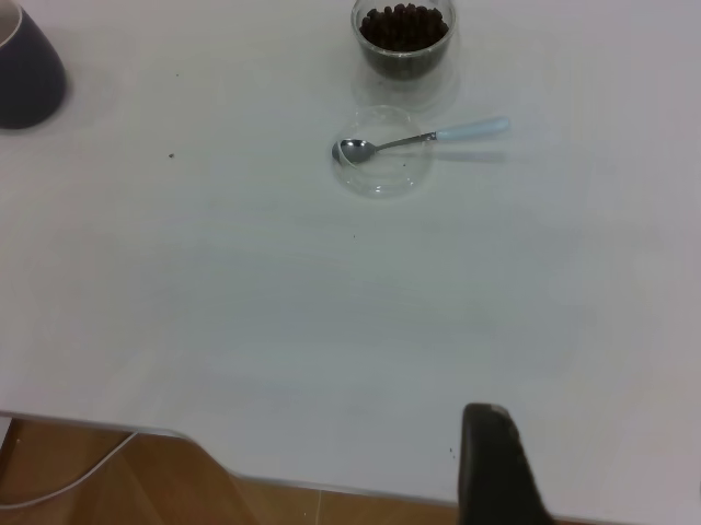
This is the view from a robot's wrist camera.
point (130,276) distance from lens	54.0cm.
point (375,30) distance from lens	56.5cm.
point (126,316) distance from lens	52.3cm.
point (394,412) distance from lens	47.2cm.
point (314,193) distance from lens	56.5cm.
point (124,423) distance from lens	48.4cm.
